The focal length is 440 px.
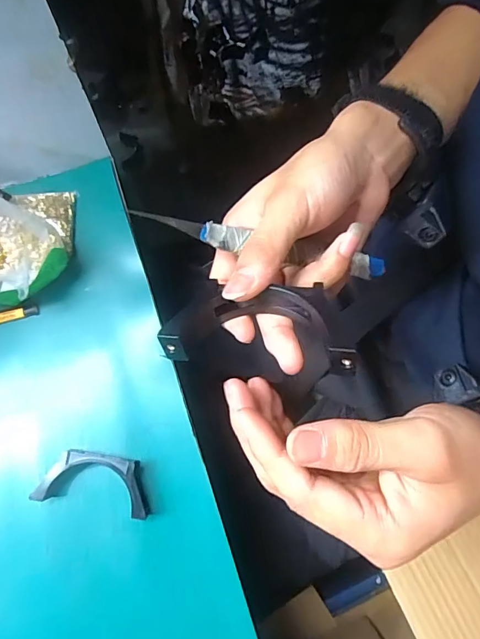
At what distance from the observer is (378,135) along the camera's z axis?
25.6 cm

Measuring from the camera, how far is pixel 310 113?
106.0 cm

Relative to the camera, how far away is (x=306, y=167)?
231mm

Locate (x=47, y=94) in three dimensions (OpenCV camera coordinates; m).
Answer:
(-0.153, -0.179, 0.332)

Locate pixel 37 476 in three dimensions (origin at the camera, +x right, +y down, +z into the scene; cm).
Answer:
(-17.2, 13.1, 37.1)

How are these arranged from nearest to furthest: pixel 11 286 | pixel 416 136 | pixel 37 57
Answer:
pixel 416 136 < pixel 37 57 < pixel 11 286

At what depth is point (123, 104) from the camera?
1.004 m

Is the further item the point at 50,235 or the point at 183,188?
the point at 183,188

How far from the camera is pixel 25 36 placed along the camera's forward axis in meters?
0.281

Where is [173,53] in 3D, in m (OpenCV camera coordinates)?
(-0.165, -0.662, 1.041)

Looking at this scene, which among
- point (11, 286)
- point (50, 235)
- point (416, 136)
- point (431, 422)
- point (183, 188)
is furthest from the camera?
point (183, 188)

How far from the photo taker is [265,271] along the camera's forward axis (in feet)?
0.709

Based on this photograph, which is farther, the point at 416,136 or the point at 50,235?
the point at 50,235

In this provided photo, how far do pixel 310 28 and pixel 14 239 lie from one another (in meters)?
1.039

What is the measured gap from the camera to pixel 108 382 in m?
0.396

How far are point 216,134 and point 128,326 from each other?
77.6cm

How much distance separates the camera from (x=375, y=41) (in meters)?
1.079

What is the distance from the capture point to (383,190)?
10.21 inches

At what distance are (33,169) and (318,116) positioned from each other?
2.762ft

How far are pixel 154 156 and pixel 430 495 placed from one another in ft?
3.175

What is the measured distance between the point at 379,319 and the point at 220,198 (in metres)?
0.750

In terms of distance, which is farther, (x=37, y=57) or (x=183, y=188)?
(x=183, y=188)

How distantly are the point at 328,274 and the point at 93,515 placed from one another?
283mm
